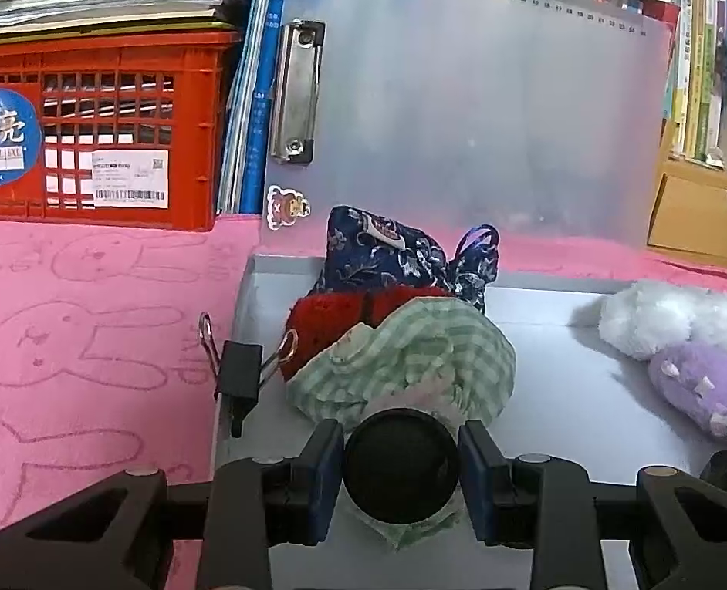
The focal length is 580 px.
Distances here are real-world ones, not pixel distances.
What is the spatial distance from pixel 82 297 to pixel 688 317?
1.095 ft

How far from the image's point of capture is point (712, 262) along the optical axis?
0.50 meters

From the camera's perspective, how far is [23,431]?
202 millimetres

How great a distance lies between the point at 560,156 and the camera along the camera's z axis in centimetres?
43.7

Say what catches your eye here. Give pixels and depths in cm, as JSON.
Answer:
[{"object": "tray", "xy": [569, 419], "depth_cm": 25.2}, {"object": "black round cap", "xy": [401, 477], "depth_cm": 13.4}]

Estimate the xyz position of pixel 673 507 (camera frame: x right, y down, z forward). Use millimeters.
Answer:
(47, 33, 75)

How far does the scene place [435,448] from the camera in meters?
0.14

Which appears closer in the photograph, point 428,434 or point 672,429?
point 428,434

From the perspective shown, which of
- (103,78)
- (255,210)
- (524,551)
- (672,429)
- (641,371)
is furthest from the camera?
(255,210)

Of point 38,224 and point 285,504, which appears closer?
point 285,504

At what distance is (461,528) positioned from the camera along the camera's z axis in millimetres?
189

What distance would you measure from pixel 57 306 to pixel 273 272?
125 millimetres

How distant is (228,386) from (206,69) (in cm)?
25.6

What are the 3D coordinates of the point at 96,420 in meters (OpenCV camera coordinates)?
(-0.111, 0.051, 0.216)

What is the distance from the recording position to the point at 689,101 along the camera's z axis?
50.3cm

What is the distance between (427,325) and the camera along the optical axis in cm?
19.9

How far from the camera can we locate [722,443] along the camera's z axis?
9.11 inches

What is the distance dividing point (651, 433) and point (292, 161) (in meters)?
0.28
